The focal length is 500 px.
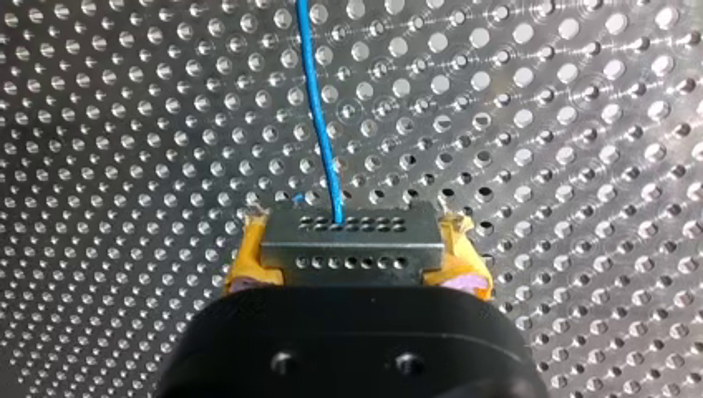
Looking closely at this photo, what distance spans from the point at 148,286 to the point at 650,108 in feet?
1.10

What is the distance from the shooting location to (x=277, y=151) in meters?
0.29

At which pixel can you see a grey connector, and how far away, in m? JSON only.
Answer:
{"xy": [349, 246], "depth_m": 0.115}

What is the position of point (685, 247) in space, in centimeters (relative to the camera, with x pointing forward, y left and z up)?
(25.4, -17.1, -2.2)

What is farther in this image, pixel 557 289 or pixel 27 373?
pixel 27 373

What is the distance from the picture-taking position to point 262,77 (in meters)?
0.28

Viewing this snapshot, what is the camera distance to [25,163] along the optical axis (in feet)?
1.16

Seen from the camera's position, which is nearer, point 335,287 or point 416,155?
point 335,287

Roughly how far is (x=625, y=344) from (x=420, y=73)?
191 millimetres

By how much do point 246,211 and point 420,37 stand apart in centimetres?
15.1

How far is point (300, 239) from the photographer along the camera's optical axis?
0.12 metres

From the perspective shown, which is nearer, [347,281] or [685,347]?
[347,281]

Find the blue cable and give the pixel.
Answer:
(317, 106)

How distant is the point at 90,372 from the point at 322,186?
28.3 cm

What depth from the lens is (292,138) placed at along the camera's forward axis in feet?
0.95

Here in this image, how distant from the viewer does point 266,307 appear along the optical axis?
85 millimetres

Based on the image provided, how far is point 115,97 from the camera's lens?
310 mm

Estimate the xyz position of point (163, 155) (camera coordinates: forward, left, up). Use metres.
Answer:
(0.317, 0.119, 0.032)

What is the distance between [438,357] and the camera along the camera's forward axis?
0.246 feet
